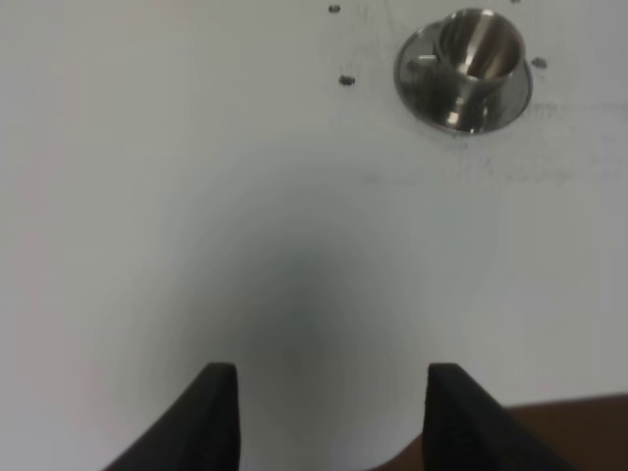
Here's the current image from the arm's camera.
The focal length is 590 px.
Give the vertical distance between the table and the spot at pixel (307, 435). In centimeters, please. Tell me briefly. Relative to the table, the height of the spot at pixel (307, 435) is 0.0 centimeters.
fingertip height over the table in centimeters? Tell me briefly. To bring its tips level with the table, the hand must descend 20.5 centimeters.
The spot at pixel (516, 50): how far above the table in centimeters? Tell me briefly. The spot at pixel (516, 50) is 4.3 centimeters above the table.
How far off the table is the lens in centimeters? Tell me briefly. The lens's height over the table is 33.0 centimeters.
